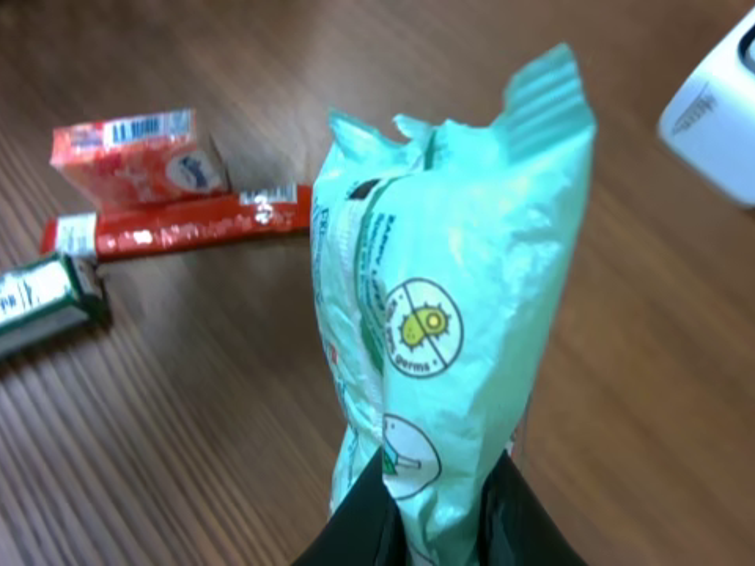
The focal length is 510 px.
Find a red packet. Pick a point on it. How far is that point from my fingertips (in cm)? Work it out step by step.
Where the fingertips would meet: pixel (442, 468), depth ≈ 9.5 cm
Red packet: pixel (142, 159), depth ≈ 26.7 cm
Ahead = object depth - fingertip depth = 26.7 - 9.5 = 17.2 cm
Right of the fingertips ≈ -15.8 cm
Down from the fingertips ≈ -9.9 cm
Total distance = sqrt(ahead^2 + right^2 + down^2) = sqrt(17.2^2 + (-15.8)^2 + (-9.9)^2) = 25.4 cm
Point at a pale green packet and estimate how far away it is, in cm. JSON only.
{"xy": [450, 209], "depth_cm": 7.0}
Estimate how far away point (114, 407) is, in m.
0.264
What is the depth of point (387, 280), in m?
0.070
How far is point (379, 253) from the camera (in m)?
0.072
